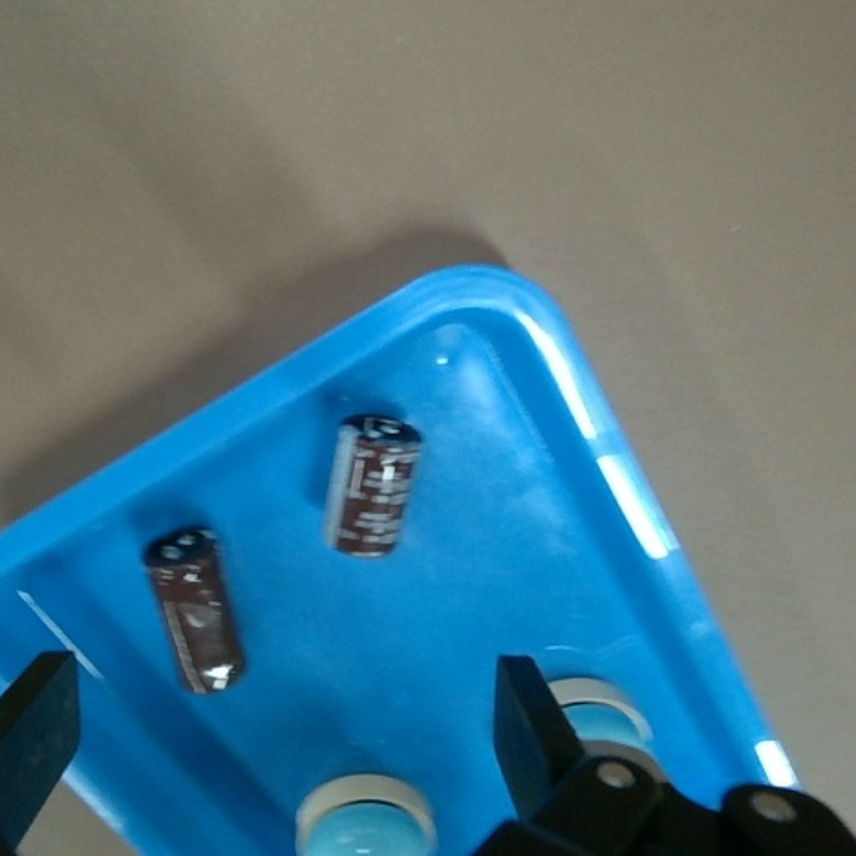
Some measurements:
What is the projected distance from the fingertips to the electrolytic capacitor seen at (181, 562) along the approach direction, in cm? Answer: Approximately 10.0cm
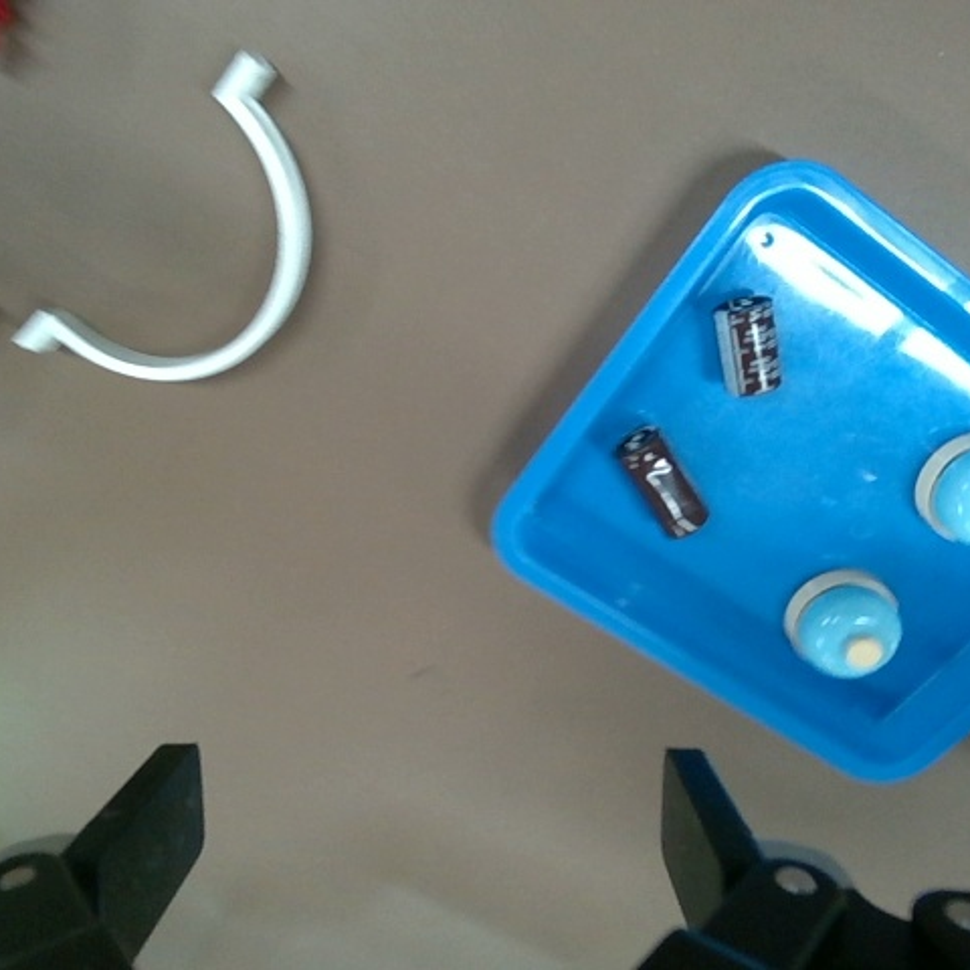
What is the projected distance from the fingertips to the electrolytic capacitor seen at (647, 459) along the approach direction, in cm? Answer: Approximately 27.1cm
